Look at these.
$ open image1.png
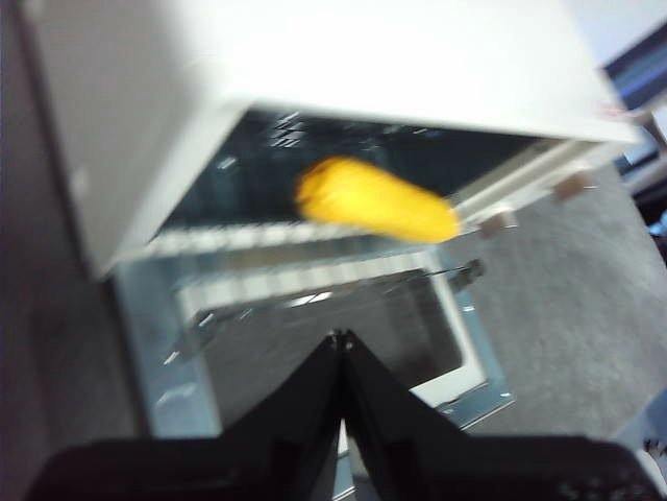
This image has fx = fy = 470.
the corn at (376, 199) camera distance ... 28.3cm
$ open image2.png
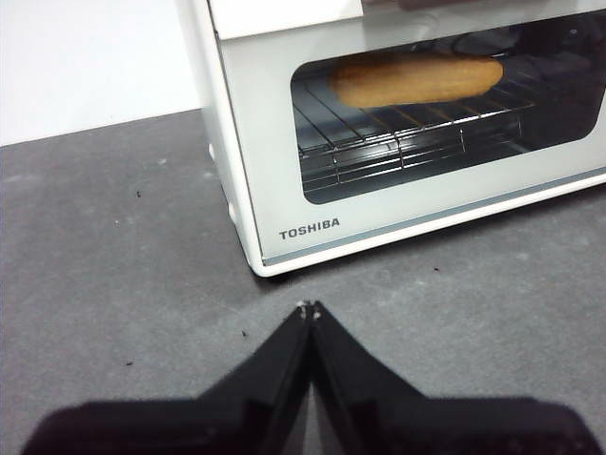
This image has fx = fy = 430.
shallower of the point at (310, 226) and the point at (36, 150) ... The point at (310, 226)
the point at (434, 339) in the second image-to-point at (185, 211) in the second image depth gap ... 17.0cm
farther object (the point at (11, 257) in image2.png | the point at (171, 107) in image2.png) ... The point at (171, 107) in image2.png
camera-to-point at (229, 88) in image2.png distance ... 22.1cm
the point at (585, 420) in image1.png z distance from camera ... 53.2cm
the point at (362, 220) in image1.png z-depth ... 28.5cm
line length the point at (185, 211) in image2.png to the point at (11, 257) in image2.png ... 15.7cm
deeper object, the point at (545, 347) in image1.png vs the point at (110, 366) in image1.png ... The point at (545, 347) in image1.png
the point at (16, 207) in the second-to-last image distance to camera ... 28.3cm
